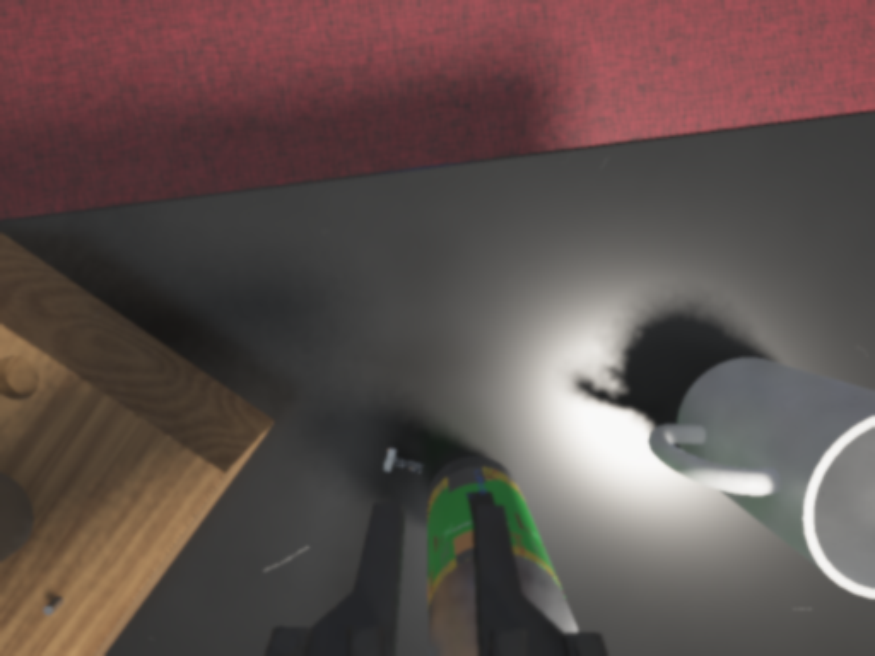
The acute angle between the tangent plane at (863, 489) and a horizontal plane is 90°.
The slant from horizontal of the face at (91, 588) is 0°.
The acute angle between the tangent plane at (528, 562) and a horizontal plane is 90°.
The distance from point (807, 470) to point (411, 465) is 0.178 m.
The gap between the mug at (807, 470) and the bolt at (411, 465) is 0.117 m.
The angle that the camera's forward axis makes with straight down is 8°.
